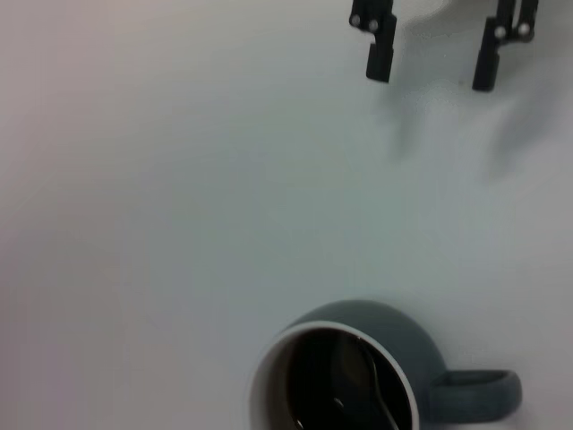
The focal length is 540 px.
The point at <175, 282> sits 362 millimetres from the camera.
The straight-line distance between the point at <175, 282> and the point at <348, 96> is 164 millimetres.
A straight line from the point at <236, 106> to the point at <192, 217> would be 78 millimetres long.
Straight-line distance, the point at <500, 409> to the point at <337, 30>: 230 millimetres.
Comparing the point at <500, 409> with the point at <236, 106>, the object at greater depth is the point at <236, 106>.
